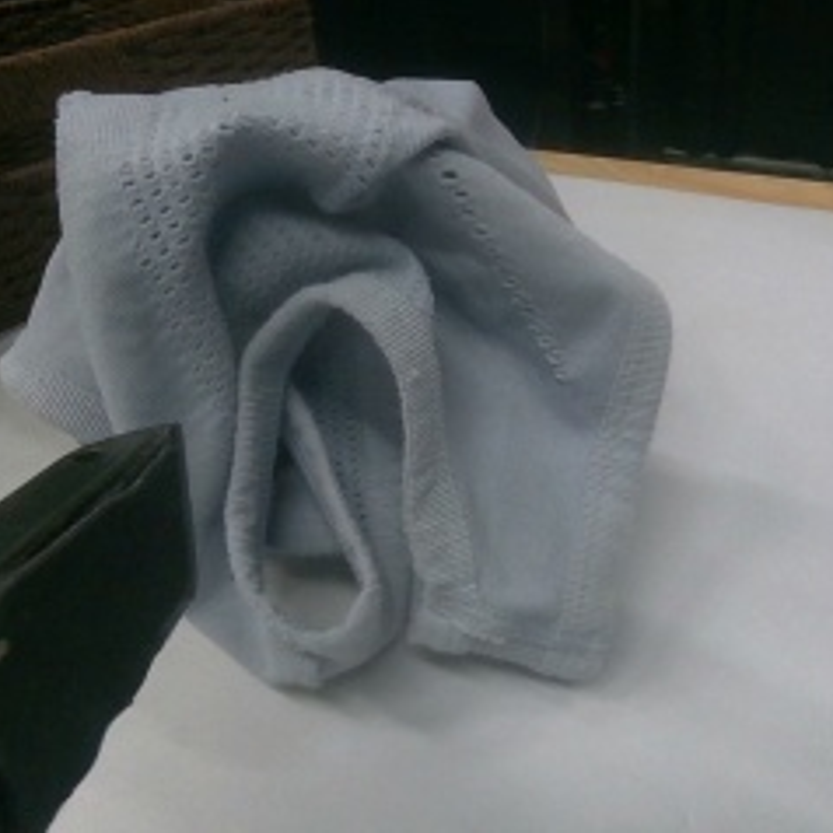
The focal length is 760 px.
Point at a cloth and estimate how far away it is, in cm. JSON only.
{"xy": [393, 344], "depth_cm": 15.6}
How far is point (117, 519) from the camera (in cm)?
7.5
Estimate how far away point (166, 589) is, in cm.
8.3
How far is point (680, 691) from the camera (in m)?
0.195
